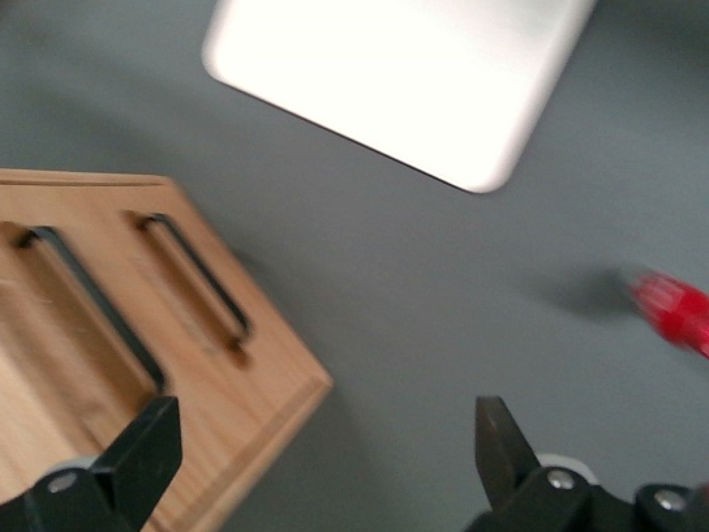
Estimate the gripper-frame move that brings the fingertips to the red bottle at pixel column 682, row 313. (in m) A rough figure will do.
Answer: Right by 0.28 metres / down by 0.05 metres / forward by 0.26 metres
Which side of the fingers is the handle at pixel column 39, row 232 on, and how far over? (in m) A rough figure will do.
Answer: Left by 0.23 metres
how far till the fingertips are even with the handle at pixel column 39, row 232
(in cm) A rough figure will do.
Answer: About 23 centimetres
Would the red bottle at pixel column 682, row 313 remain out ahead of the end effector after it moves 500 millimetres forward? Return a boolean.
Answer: False
